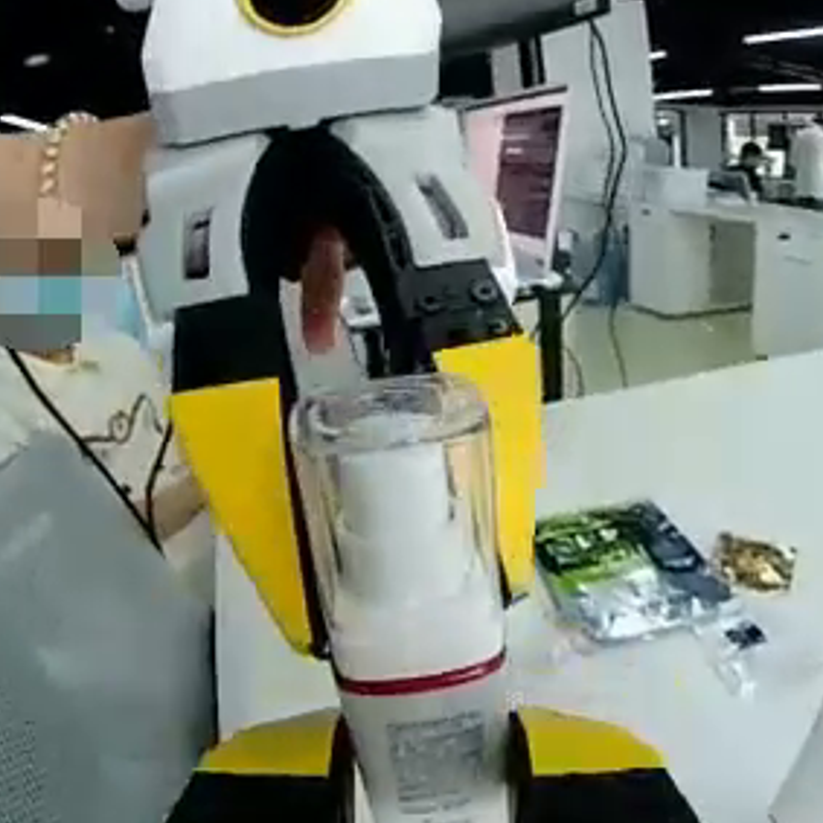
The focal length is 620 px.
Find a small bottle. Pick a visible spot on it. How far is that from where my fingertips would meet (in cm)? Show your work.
Where the fingertips would meet: at (485, 693), depth: about 12.8 cm
Small bottle: at (394, 455), depth: about 7.6 cm
Forward = object depth - fingertip depth = 7.6 - 12.8 = -5.2 cm
Right of the fingertips: about -1.6 cm
Down from the fingertips: about -5.4 cm
Total distance = sqrt(forward^2 + right^2 + down^2) = sqrt((-5.2)^2 + (-1.6)^2 + (-5.4)^2) = 7.7 cm
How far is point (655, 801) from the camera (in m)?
0.072
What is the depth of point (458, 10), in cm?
62.5
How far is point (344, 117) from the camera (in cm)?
15.1
